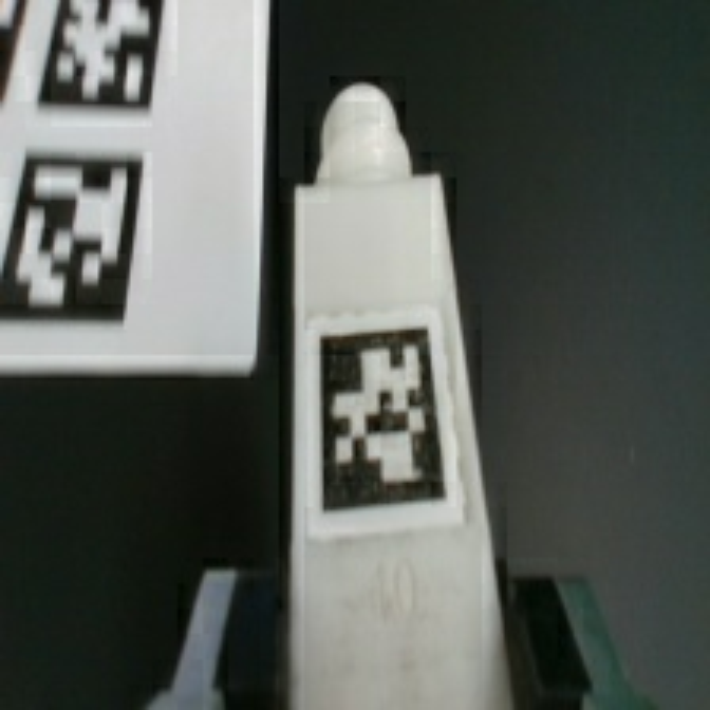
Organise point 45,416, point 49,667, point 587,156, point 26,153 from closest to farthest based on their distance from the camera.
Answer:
point 49,667, point 45,416, point 26,153, point 587,156

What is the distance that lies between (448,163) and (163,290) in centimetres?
12.7

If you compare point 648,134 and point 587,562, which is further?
point 648,134

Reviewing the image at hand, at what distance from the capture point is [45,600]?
163mm

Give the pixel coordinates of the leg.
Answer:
[375, 271]

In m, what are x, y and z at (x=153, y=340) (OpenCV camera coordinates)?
(-0.078, -0.002, 0.190)

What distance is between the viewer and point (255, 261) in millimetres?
204

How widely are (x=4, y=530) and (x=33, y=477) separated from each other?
0.042 feet

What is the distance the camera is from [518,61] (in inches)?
9.90

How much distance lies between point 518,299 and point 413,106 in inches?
2.82

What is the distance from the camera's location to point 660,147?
0.803ft

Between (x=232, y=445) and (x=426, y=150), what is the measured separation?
4.51 inches

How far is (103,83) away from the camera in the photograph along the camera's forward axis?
22.1cm

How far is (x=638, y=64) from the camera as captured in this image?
0.259 m

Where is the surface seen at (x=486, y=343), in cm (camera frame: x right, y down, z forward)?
(5.2, -0.1, 20.4)

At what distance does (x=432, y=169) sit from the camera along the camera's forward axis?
0.227m

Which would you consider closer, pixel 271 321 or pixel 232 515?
pixel 232 515

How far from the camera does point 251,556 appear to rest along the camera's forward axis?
173 millimetres
